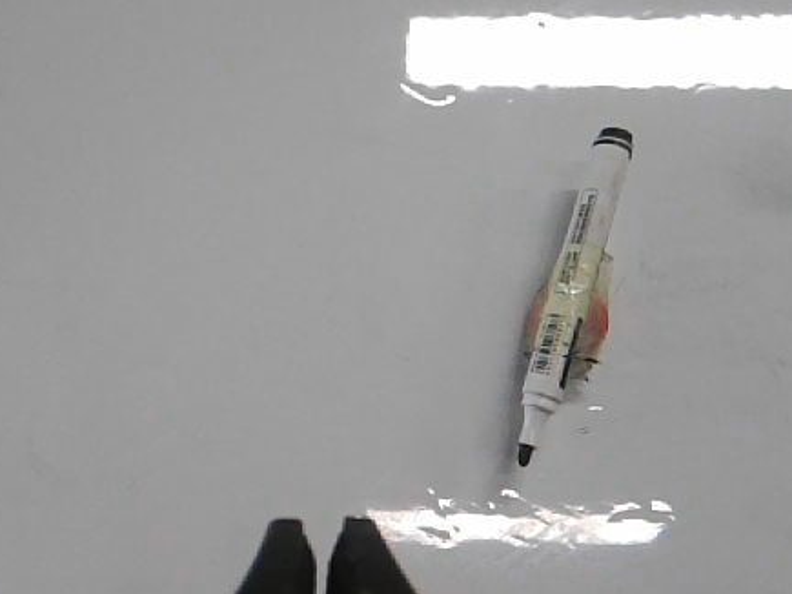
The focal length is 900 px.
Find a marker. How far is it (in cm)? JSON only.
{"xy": [579, 263], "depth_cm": 33.6}
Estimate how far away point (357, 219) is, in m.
0.367
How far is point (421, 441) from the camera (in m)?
0.341
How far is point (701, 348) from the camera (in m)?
0.354
